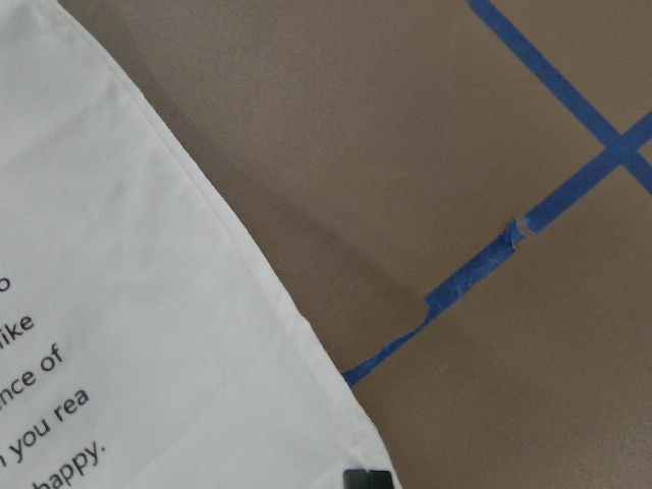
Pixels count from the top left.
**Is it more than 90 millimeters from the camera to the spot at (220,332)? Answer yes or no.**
yes

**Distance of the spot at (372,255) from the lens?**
The spot at (372,255) sits about 223 millimeters away.

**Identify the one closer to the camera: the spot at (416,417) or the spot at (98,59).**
The nearer one is the spot at (416,417).

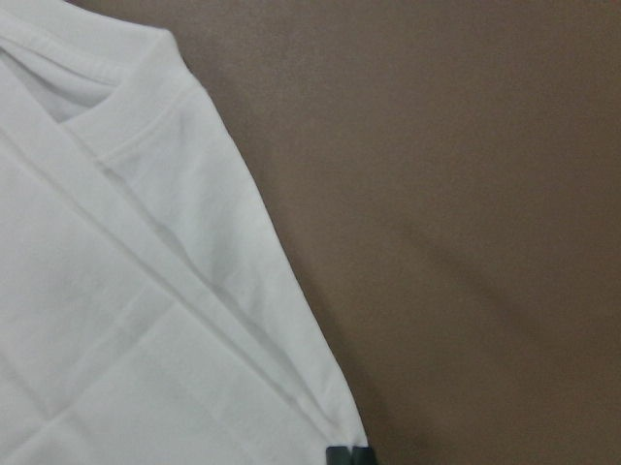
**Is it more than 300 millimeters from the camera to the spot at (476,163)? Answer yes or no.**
no

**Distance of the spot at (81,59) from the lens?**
The spot at (81,59) sits about 188 millimeters away.

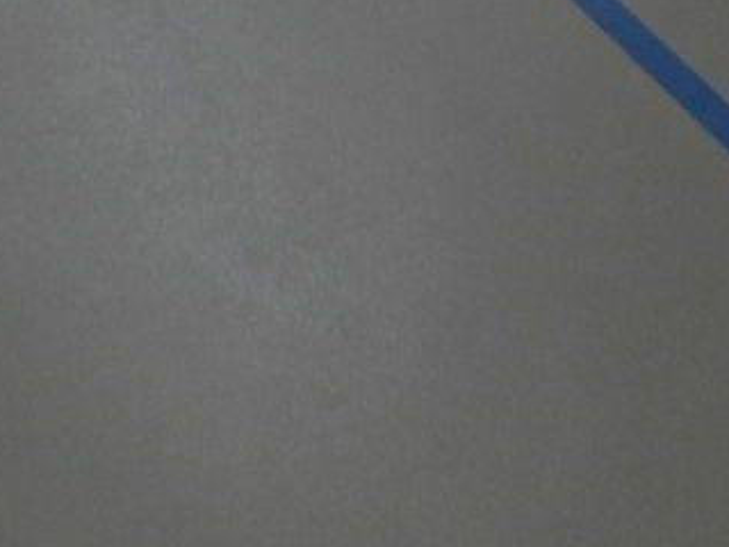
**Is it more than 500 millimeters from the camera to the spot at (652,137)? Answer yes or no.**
no

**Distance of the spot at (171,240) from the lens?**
The spot at (171,240) sits about 275 millimeters away.

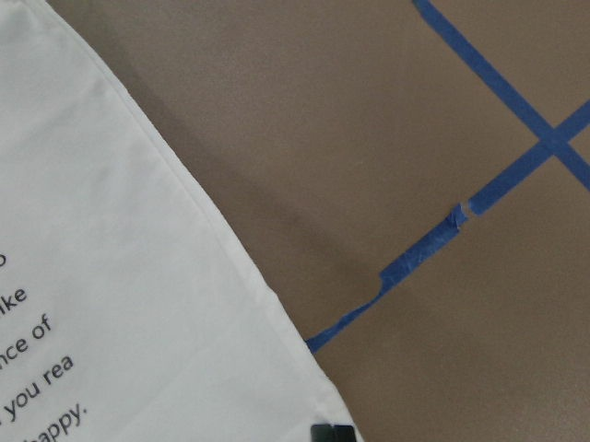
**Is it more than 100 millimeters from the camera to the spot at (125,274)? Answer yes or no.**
yes

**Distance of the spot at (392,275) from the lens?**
The spot at (392,275) sits about 220 millimeters away.

